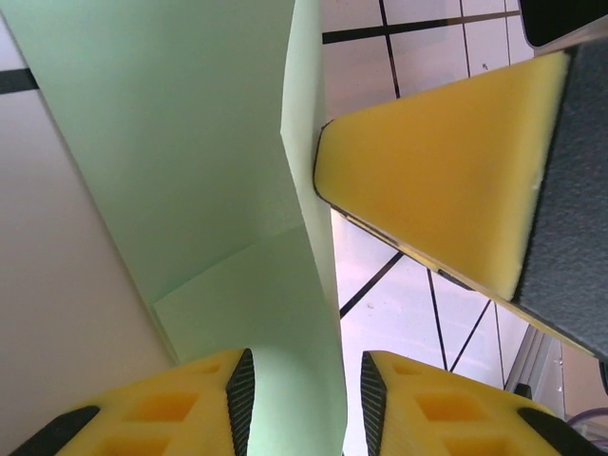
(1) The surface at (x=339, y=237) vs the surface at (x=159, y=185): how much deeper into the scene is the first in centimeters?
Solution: 5.5 centimetres
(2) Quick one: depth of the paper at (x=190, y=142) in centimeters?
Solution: 9.7 centimetres
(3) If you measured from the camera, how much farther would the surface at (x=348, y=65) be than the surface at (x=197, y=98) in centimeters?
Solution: 5.1 centimetres
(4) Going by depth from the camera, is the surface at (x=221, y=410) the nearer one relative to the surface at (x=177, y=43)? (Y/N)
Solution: Y
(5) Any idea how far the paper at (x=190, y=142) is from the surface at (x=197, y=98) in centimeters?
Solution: 1.2 centimetres
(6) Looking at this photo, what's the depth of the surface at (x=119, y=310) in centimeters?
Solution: 8.7 centimetres
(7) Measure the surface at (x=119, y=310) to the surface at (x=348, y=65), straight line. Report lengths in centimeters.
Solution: 12.0 centimetres
